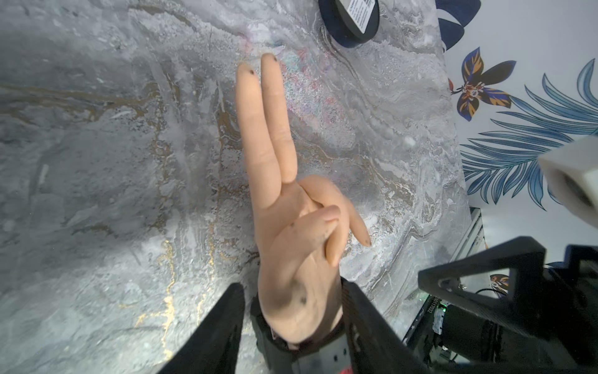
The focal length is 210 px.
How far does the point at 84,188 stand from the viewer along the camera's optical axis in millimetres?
116

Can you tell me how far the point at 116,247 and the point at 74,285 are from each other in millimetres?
24

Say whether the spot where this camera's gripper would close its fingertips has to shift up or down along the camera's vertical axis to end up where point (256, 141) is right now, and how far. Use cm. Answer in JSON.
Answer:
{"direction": "up", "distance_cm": 7.0}

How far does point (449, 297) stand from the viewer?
0.18m

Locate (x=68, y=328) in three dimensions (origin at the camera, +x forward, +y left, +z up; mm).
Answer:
(112, 121, -76)

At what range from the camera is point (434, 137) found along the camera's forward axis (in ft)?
1.24

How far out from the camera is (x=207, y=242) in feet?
0.50

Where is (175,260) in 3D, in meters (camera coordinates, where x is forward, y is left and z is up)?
(0.141, 0.080, -0.052)

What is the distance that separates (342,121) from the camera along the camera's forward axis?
239 millimetres

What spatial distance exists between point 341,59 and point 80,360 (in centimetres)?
30.6

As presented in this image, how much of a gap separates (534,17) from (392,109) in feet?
1.11

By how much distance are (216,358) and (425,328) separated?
1.236 ft

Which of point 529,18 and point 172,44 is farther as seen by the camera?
point 529,18

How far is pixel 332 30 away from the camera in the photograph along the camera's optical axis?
227mm

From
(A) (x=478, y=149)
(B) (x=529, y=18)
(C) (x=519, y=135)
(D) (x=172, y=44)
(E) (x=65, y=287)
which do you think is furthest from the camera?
(A) (x=478, y=149)

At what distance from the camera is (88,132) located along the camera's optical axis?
11.8 cm

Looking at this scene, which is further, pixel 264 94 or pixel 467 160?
pixel 467 160

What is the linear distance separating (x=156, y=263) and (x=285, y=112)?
125mm

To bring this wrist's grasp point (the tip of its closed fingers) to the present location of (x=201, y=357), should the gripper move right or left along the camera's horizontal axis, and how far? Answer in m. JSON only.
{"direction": "left", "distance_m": 0.026}

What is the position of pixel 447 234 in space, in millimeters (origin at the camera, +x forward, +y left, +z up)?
(399, -292, -103)

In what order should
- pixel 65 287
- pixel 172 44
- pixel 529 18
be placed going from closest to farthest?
pixel 65 287, pixel 172 44, pixel 529 18

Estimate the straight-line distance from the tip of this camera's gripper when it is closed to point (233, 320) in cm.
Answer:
2.7

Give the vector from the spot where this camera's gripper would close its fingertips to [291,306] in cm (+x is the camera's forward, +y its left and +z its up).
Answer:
(2.0, 0.1, -1.6)

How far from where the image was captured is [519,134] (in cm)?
42.3

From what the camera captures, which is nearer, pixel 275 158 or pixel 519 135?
pixel 275 158

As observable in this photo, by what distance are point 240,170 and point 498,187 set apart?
1.946 ft

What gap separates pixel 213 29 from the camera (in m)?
0.16
